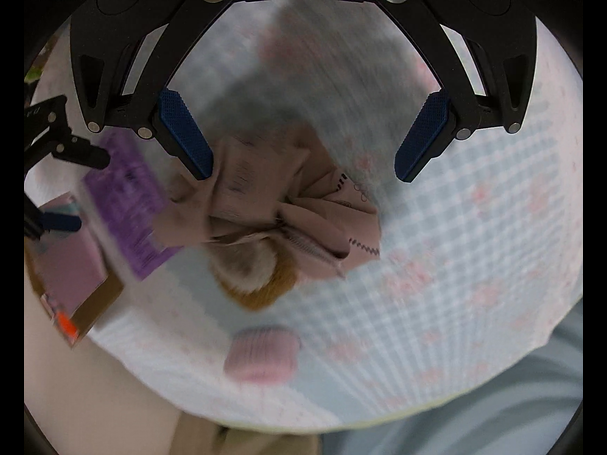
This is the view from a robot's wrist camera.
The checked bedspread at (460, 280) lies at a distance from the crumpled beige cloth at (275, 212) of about 18.4 centimeters.
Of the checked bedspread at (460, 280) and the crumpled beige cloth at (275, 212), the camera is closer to the crumpled beige cloth.
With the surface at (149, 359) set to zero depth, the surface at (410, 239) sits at -19.7 centimeters.
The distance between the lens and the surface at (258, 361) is 18.0 centimeters.
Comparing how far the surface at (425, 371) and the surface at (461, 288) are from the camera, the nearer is the surface at (461, 288).
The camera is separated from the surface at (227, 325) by 22.6 centimeters.
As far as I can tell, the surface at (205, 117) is 12.4 centimeters from the camera.
